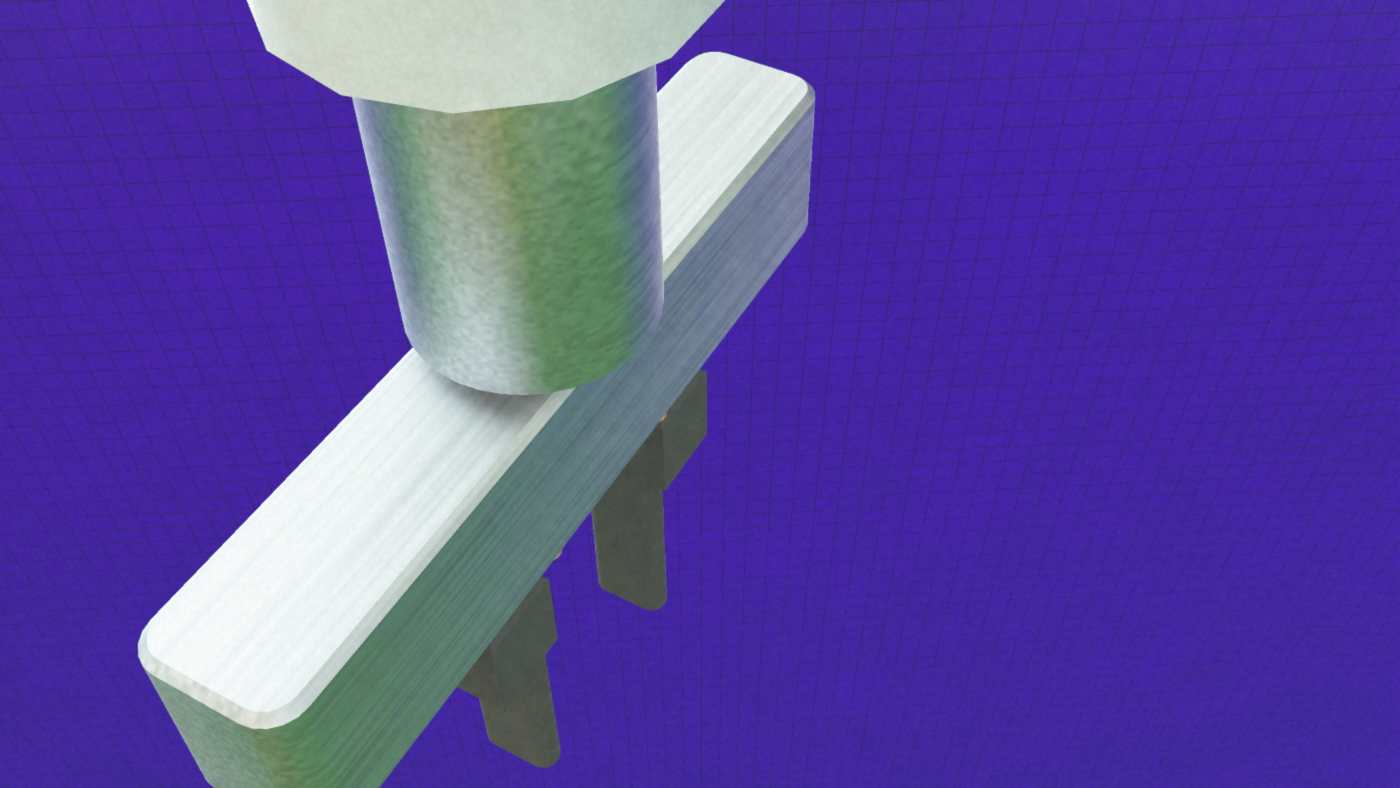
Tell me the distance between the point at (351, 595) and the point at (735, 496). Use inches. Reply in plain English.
Straight-line distance, the point at (351, 595) to the point at (735, 496): 18.6 inches.
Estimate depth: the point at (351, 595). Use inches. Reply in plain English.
The point at (351, 595) lies at roughly 7.3 inches from the camera.
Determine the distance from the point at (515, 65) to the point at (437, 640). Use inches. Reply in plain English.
As the crow flies, the point at (515, 65) to the point at (437, 640) is 3.4 inches.
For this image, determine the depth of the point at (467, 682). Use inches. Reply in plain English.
The distance between the lens and the point at (467, 682) is 9.5 inches.
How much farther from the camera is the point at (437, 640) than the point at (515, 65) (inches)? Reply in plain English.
Relative to the camera, the point at (437, 640) is deeper than the point at (515, 65) by 1.9 inches.
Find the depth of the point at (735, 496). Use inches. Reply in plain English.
Relative to the camera, the point at (735, 496) sits at a depth of 25.8 inches.
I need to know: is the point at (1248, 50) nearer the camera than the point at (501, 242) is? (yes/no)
No
